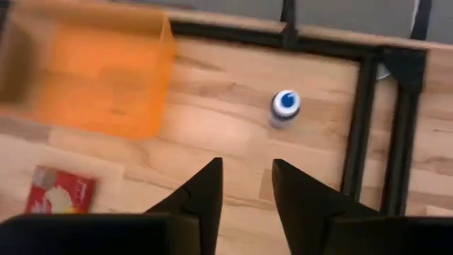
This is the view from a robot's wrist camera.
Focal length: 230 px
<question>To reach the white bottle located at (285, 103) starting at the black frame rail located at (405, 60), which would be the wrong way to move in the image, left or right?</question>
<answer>right</answer>
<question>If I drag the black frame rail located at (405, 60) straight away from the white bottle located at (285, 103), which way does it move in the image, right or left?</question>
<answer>right</answer>
